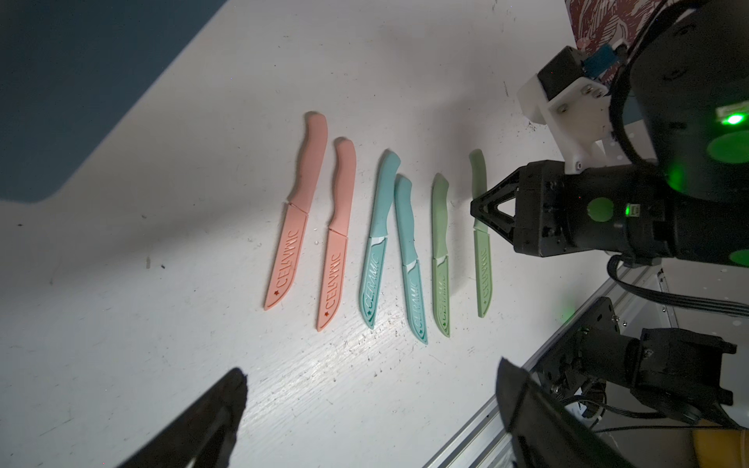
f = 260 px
Tell me the gap between the fingertips and the pink knives @ x=312, y=169. Measure in inches. Digits only. Answer: 7.6
